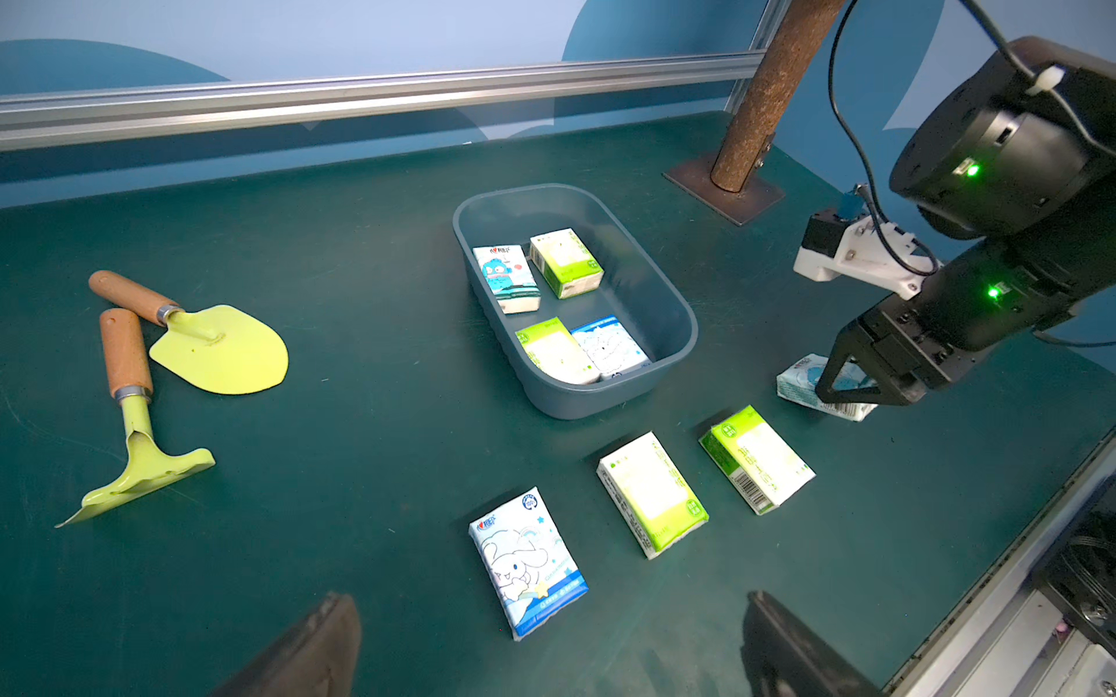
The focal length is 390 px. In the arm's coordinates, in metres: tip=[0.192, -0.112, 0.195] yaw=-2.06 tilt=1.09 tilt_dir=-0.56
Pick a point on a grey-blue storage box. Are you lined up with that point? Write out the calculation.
Grey-blue storage box: at (505, 216)
Where the gripper would land if lowered vertically: (514, 642)
Error right in the image ≈ -0.027 m
Error up in the image ≈ 0.354 m
Image right, in the arm's axes = (cos(yaw), sin(yaw)) = (cos(-2.06), sin(-2.06)) = (-0.470, -0.883)
Image up, in the arm's axes = (-sin(yaw), cos(yaw)) = (0.883, -0.470)
Move = error right * image right + error up * image up = -0.027 * (-0.470, -0.883) + 0.354 * (0.883, -0.470) = (0.325, -0.143) m
New position = tip + move = (0.192, -0.112) + (0.325, -0.143) = (0.517, -0.255) m
Distance to move = sqrt(0.325^2 + (-0.143)^2) = 0.355 m
Lined up (within 0.02 m)? 0.355 >= 0.02, so no
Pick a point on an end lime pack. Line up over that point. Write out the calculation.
End lime pack: at (753, 456)
Where the gripper would land if lowered vertically: (514, 642)
Error right in the image ≈ 0.184 m
Error up in the image ≈ 0.115 m
Image right, in the arm's axes = (cos(yaw), sin(yaw)) = (cos(-2.06), sin(-2.06)) = (-0.470, -0.883)
Image up, in the arm's axes = (-sin(yaw), cos(yaw)) = (0.883, -0.470)
Move = error right * image right + error up * image up = 0.184 * (-0.470, -0.883) + 0.115 * (0.883, -0.470) = (0.015, -0.217) m
New position = tip + move = (0.192, -0.112) + (0.015, -0.217) = (0.207, -0.329) m
Distance to move = sqrt(0.015^2 + (-0.217)^2) = 0.218 m
Already lined up (within 0.02 m)? 0.218 >= 0.02, so no
